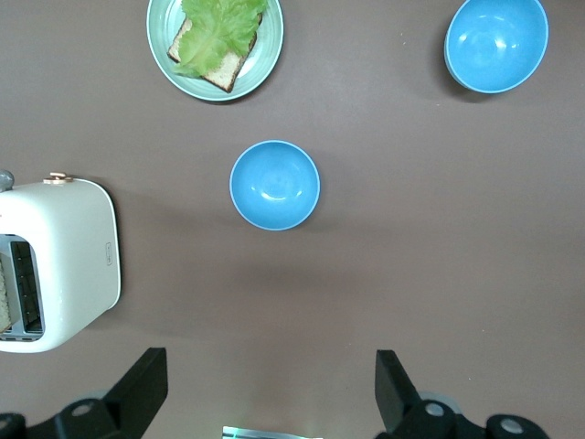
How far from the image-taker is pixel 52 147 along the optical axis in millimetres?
579

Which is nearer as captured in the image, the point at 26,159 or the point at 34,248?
the point at 34,248

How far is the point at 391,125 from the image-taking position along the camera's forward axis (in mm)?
551

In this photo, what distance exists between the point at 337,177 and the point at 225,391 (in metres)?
0.452

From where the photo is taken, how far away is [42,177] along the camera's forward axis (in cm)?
59.1

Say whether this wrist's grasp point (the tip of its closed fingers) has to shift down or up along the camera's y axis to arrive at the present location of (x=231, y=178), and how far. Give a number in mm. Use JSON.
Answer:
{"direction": "up", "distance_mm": 129}

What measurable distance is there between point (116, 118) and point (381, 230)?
18.39 inches

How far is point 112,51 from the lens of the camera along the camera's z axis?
542 millimetres

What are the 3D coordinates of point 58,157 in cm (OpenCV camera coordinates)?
(-39.3, -10.9, 58.2)

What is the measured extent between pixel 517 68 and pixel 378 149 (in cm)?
22.5

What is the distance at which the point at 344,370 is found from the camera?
0.649 metres

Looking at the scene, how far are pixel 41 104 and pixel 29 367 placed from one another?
49.0cm

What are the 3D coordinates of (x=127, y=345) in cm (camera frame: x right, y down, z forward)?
(-31.3, 22.7, 65.5)

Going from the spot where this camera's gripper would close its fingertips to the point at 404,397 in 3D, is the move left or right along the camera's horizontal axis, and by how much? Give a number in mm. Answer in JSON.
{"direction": "right", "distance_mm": 46}

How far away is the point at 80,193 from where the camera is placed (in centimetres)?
53.2

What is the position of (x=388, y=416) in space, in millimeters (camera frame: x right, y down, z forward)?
(34, 70, 128)

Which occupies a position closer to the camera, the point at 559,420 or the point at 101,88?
the point at 101,88

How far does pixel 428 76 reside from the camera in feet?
1.750

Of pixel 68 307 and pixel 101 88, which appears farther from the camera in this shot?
pixel 101 88

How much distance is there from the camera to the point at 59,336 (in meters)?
0.480

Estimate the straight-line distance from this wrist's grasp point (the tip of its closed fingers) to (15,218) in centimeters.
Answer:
43.1

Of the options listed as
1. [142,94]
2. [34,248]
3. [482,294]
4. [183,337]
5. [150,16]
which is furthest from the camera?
[183,337]

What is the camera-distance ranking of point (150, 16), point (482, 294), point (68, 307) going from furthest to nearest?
point (482, 294), point (150, 16), point (68, 307)

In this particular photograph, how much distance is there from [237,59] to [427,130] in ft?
1.017

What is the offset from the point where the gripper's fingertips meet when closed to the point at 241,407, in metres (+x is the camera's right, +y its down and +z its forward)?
(-0.092, 0.291, 0.511)

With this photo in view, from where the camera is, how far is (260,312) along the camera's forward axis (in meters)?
0.630

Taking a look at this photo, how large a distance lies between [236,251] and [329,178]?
0.653 ft
